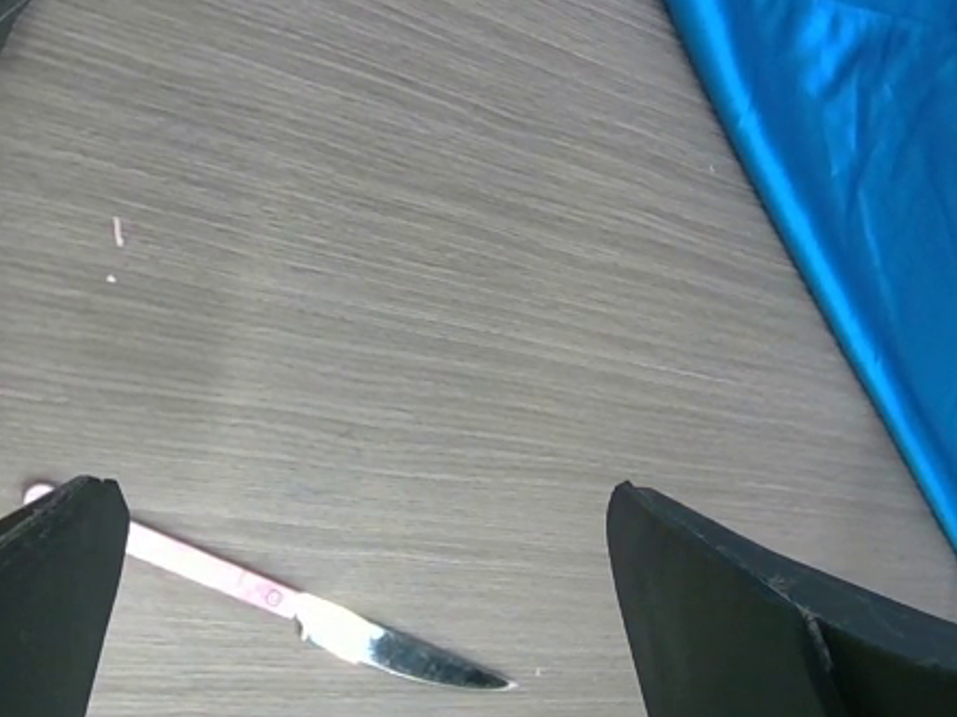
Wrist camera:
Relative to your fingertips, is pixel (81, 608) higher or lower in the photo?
lower
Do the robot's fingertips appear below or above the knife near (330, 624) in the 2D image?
above
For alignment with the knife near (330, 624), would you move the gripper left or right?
left
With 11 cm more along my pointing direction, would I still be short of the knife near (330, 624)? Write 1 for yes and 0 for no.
0
